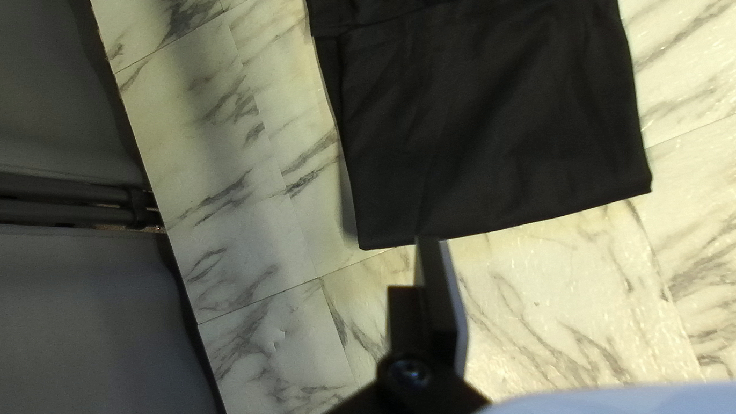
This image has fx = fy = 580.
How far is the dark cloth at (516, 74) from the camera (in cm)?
53.4
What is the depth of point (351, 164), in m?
0.578
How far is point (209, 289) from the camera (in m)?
0.647
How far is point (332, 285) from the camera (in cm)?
60.4
